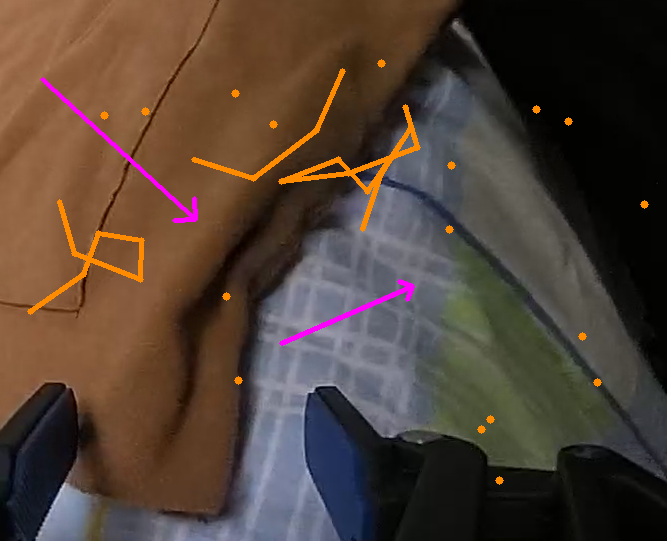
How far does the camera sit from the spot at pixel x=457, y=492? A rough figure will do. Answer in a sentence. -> The photo places the spot at pixel x=457, y=492 at a depth of 93 mm.
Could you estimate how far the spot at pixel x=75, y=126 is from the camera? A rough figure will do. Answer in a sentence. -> The z-distance from the camera to the spot at pixel x=75, y=126 is 218 mm.
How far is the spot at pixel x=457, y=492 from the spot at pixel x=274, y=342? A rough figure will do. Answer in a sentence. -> The spot at pixel x=274, y=342 lies at a distance from the spot at pixel x=457, y=492 of about 86 mm.
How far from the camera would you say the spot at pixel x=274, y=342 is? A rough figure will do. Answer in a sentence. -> The distance from the camera to the spot at pixel x=274, y=342 is 173 mm.
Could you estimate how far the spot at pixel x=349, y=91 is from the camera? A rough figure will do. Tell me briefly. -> The depth of the spot at pixel x=349, y=91 is 203 mm.
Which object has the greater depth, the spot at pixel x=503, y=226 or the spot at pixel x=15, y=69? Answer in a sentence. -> Measured from the camera, the farther of the spot at pixel x=503, y=226 and the spot at pixel x=15, y=69 is the spot at pixel x=15, y=69.
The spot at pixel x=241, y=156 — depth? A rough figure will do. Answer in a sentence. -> The distance between the lens and the spot at pixel x=241, y=156 is 188 mm.
